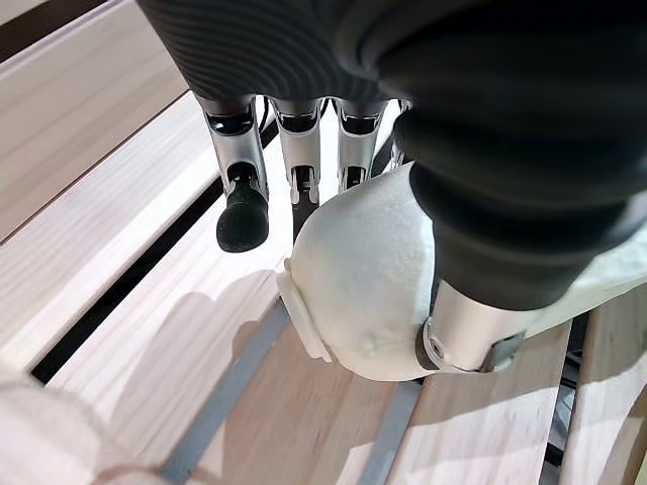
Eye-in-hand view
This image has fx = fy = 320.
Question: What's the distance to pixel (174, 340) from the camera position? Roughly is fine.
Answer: About 17 cm from the camera.

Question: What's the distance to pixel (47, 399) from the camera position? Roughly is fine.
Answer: About 13 cm from the camera.

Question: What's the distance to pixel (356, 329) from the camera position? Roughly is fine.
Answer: About 11 cm from the camera.

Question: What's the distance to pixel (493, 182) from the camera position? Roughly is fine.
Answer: About 5 cm from the camera.

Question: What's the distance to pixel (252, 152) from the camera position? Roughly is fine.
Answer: About 12 cm from the camera.

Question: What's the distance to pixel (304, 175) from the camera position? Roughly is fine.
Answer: About 15 cm from the camera.

